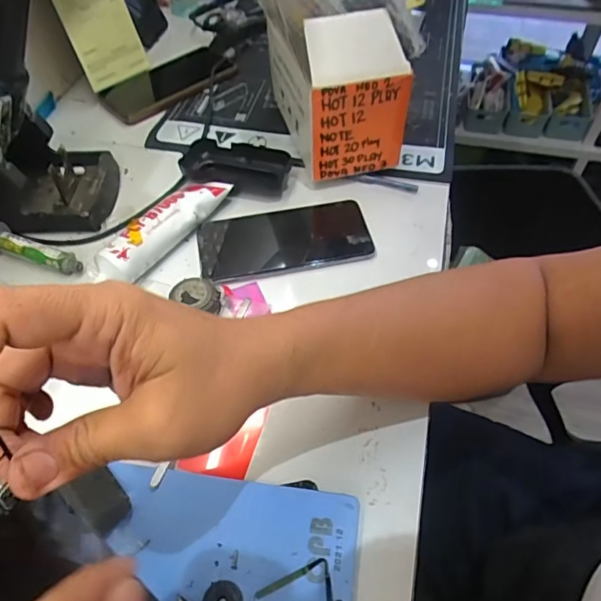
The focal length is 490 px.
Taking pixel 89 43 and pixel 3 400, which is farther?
pixel 89 43

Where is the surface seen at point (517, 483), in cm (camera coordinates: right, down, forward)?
(21.7, 18.4, 47.7)

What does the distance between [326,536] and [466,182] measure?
32.39 inches

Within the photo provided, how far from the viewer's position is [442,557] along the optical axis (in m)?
0.464

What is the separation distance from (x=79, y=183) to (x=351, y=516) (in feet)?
1.400

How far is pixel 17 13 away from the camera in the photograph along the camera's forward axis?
36.4 centimetres

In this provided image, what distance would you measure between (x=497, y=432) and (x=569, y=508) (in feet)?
0.387

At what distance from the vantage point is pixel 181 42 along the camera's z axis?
71.0cm

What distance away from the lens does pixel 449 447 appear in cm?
51.5

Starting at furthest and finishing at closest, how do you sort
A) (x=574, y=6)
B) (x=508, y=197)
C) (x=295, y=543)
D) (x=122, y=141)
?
1. (x=574, y=6)
2. (x=508, y=197)
3. (x=122, y=141)
4. (x=295, y=543)

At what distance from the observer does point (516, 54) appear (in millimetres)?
1376

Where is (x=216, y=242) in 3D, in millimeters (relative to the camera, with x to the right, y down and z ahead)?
(-81, -56, 475)

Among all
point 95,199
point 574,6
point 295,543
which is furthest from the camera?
point 574,6

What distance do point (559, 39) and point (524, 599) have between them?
4.730 feet

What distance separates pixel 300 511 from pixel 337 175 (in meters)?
0.320

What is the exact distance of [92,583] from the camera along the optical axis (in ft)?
0.651

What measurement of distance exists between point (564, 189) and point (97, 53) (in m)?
0.888

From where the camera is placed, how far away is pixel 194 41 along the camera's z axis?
69.9 centimetres

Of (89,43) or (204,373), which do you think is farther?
(89,43)

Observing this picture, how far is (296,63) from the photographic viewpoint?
17.65 inches

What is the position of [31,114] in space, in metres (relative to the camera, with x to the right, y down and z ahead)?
(-0.256, -0.177, 0.471)

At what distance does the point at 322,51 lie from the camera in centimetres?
40.4

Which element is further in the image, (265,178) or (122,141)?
(122,141)
